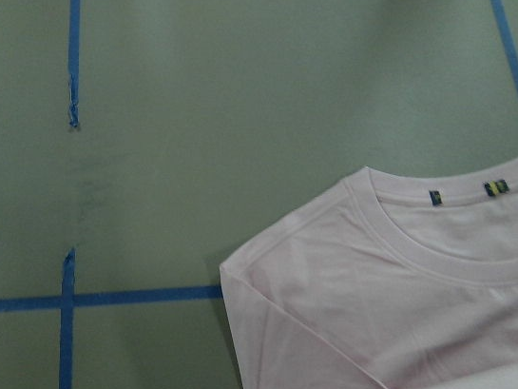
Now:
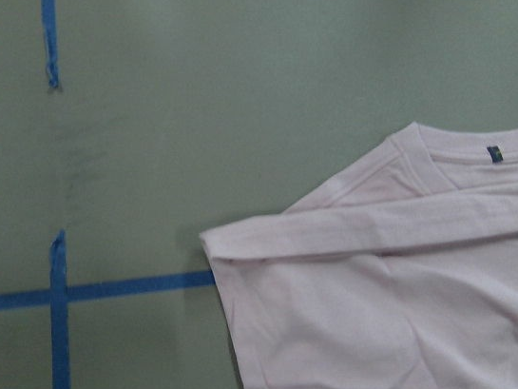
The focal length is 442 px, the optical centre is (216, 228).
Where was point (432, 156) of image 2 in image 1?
[379, 198]
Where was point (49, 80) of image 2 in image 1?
[70, 120]
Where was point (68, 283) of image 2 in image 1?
[76, 292]
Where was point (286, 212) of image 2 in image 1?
[250, 241]
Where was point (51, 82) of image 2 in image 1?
[72, 121]
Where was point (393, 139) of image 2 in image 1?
[346, 182]
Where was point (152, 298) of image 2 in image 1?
[138, 305]
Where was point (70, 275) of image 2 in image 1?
[78, 285]
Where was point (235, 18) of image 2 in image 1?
[222, 72]
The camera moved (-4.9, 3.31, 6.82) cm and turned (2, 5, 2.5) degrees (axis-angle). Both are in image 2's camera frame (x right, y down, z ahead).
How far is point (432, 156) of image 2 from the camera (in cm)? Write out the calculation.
Match in image 1: (379, 198)
Lens distortion: small
Without the rotation = (379, 198) rotated by (-2, -5, -2.5) degrees = (335, 208)
Parallax in x = 335 − 432 = -97 px
Pixels from centre = 335 − 216 = 119 px
Depth = (focal length × move right − pixels from centre × move ahead) ÷ parallax = (442 × (-4.9) − 119 × 6.82) ÷ (-97) = (-2165.8 − 811.58) ÷ (-97) = -2977.38 ÷ (-97) = 30.7 cm
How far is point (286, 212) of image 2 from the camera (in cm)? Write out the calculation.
Match in image 1: (250, 241)
Lens distortion: small
Without the rotation = (250, 241) rotated by (-2, -5, -2.5) degrees = (212, 256)
Parallax in x = 212 − 286 = -74 px
Pixels from centre = 212 − 216 = -4 px
Depth = (focal length × move right − pixels from centre × move ahead) ÷ parallax = (442 × (-4.9) − (-4) × 6.82) ÷ (-74) = (-2165.8 − (-27.28)) ÷ (-74) = -2138.52 ÷ (-74) = 28.9 cm
